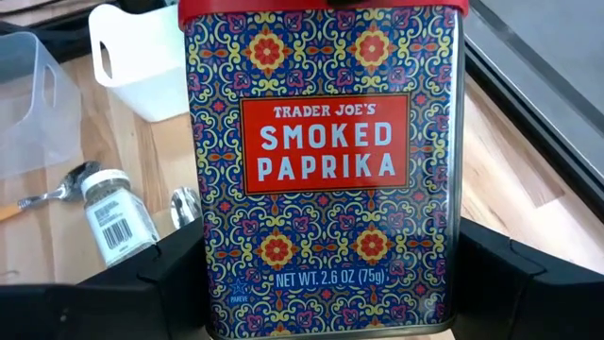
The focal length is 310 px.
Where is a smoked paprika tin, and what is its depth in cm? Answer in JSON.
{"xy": [326, 84], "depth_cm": 6.2}
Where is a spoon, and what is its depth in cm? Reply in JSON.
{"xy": [68, 193], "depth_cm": 34.1}
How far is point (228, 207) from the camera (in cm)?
6.5
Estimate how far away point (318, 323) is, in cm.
6.8
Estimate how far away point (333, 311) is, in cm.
6.8
